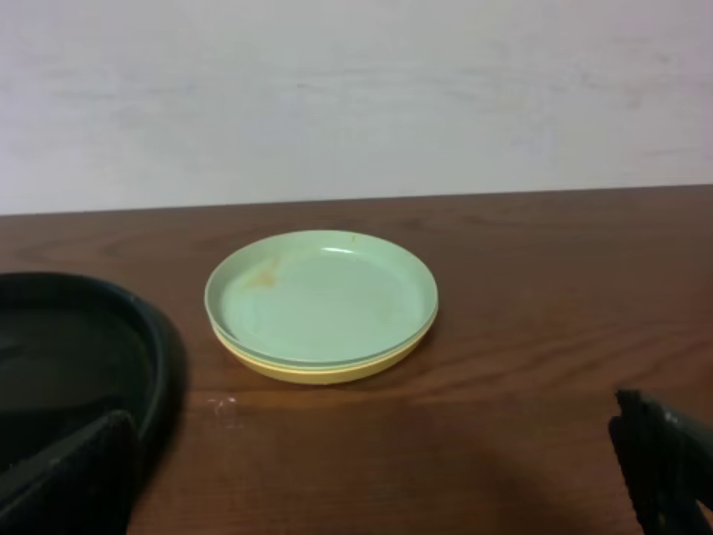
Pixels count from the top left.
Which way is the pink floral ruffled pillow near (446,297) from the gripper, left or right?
not visible
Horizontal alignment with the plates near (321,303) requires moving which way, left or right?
left
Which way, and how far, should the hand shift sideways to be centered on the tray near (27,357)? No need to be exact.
254 millimeters left
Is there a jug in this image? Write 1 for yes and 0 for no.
0
